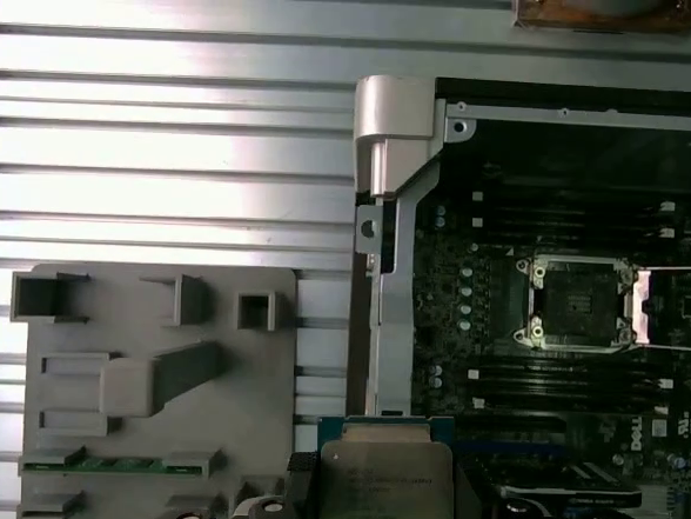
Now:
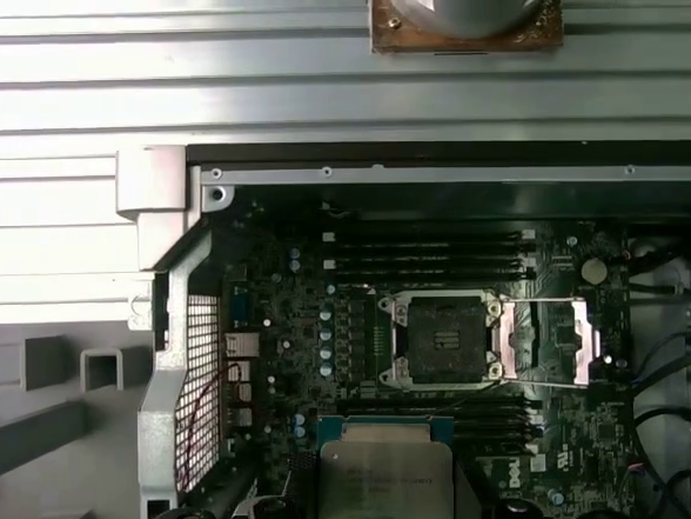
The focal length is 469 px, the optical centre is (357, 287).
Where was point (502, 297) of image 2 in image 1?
[635, 266]
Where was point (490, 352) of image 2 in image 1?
[620, 318]
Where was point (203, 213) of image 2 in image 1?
[445, 144]
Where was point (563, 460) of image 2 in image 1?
[683, 427]
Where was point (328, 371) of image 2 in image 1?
[467, 325]
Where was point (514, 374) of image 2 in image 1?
[646, 339]
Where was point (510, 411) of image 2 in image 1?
[636, 376]
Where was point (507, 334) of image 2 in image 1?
[640, 301]
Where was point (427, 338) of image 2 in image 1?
[561, 301]
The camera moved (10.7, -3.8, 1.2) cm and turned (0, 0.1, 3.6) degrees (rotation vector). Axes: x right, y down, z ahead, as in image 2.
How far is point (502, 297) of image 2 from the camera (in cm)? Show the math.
In image 1: (635, 266)
Lens distortion: small
Corrected for the turn = (635, 266) rotated by (0, -0.1, -3.6) degrees = (632, 249)
Disparity in x = 632 − 502 = 130 px
Pixels from centre = 632 − 357 = 275 px
Depth = (focal length × move right − pixels from centre × move ahead) ÷ disparity = (469 × 10.7 − 275 × 1.2) ÷ 130 = (5018.3 − 330) ÷ 130 = 4688.3 ÷ 130 = 36.1 cm
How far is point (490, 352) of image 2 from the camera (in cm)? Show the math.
In image 1: (620, 318)
Lens distortion: small
Corrected for the turn = (620, 318) rotated by (0, -0.1, -3.6) degrees = (620, 301)
Disparity in x = 620 − 490 = 130 px
Pixels from centre = 620 − 357 = 263 px
Depth = (focal length × move right − pixels from centre × move ahead) ÷ disparity = (469 × 10.7 − 263 × 1.2) ÷ 130 = (5018.3 − 315.6) ÷ 130 = 4702.7 ÷ 130 = 36.2 cm
